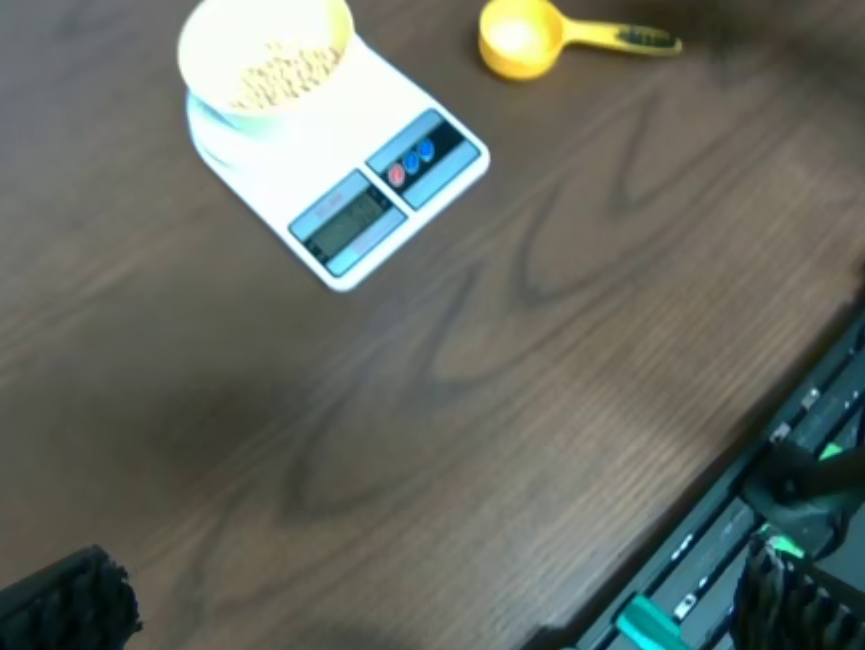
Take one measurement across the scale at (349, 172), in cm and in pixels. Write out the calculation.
Physical size ≈ 15.3 cm
Opposite edges: (256, 211), (399, 72)
Size in pixels = √((399 − 256)² + (211 − 72)²) = 199 px
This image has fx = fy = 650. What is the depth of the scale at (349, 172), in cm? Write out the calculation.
Distance from the camera = focal length × physical size ÷ size in pixels = 650 × 15.3 ÷ 199 = 50.0 cm
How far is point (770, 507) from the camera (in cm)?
36.6
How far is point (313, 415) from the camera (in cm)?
43.0
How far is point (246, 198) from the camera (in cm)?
46.3
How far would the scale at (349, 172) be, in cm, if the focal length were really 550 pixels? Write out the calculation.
Distance from the camera = focal length × physical size ÷ size in pixels = 550 × 15.3 ÷ 199 = 42.3 cm
